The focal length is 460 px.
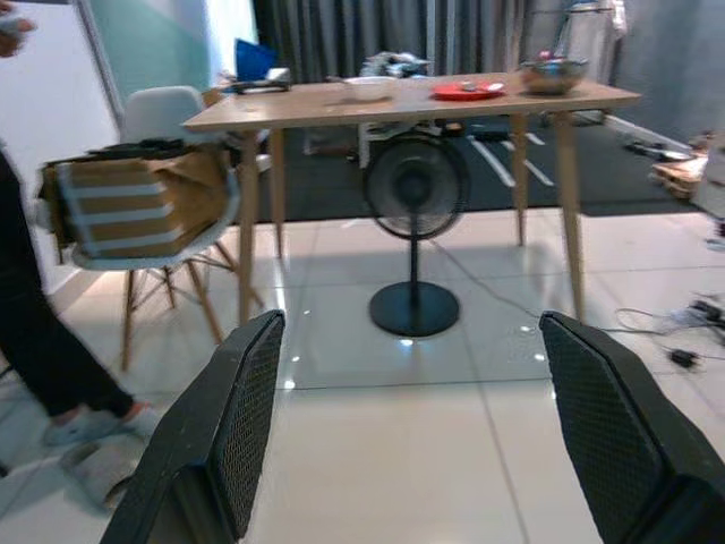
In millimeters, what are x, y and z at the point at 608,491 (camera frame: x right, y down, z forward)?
(43, 39, 79)

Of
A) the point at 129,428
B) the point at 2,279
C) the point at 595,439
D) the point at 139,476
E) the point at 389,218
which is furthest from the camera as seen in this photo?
the point at 389,218

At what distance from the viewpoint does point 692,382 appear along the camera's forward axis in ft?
3.823

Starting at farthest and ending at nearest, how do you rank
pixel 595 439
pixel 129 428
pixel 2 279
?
pixel 129 428 > pixel 2 279 > pixel 595 439

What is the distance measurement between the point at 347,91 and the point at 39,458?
1.139 m

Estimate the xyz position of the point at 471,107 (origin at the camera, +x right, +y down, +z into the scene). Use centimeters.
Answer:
(24.6, -35.5, 102.8)

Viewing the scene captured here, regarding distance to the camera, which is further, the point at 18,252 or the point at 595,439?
the point at 18,252

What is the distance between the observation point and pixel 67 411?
3.415 ft

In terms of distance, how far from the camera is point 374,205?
1326 mm

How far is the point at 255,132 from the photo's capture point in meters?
1.175

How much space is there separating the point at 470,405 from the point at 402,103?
0.756 meters

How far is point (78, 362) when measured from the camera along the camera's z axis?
1024 millimetres

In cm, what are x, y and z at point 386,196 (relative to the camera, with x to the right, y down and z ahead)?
(7.0, -19.8, 132.6)

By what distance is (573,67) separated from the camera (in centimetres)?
104.5

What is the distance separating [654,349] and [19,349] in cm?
157.6

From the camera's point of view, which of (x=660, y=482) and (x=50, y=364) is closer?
(x=660, y=482)

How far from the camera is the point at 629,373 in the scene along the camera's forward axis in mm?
79

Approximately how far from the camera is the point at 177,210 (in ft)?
3.682

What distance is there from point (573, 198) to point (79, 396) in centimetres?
131.5

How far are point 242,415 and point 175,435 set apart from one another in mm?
12

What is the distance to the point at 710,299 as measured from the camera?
147.6 centimetres

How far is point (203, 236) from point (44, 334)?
1.359 feet

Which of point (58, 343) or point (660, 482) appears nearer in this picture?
point (660, 482)
